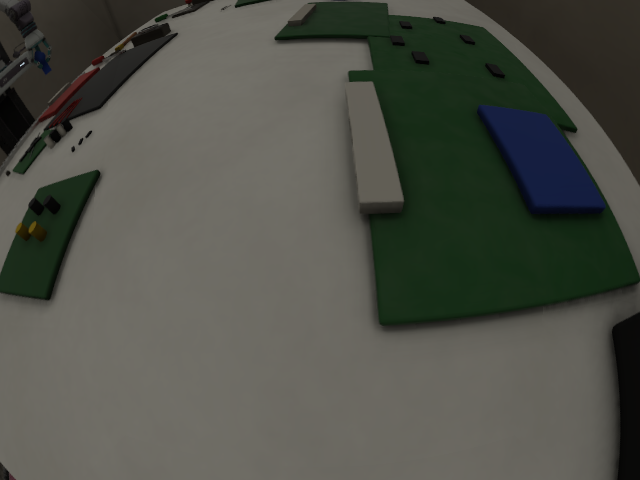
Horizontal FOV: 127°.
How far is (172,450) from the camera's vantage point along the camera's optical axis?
6.81 inches

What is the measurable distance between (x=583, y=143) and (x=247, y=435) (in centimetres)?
60.4

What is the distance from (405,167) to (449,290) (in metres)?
0.139

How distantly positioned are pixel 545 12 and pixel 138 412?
1459mm

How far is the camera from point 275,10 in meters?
0.745

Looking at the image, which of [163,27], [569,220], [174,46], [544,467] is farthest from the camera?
[163,27]

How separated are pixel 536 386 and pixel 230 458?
25.6cm

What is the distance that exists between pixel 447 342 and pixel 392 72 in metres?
0.406

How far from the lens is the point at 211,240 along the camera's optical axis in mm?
277

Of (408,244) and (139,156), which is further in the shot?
(139,156)

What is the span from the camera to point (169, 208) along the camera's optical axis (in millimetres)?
306

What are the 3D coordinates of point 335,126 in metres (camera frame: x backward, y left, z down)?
(-0.354, -0.020, -0.147)

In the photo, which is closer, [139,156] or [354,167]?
[354,167]

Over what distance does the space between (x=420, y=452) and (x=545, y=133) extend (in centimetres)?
40.2

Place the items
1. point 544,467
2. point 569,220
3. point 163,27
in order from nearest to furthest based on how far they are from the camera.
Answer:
point 544,467
point 569,220
point 163,27

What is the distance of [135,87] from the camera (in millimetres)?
535

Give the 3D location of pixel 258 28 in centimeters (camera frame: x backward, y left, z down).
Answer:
(-63.6, 17.0, -58.3)

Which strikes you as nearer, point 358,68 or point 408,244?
point 408,244

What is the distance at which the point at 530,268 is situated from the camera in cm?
21.7

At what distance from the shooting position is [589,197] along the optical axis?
23.3cm

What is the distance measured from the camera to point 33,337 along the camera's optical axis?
226 millimetres

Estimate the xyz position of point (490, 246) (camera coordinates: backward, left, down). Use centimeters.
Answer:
(-23.3, -15.6, 0.6)

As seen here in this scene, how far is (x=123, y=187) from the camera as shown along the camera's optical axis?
0.338 meters
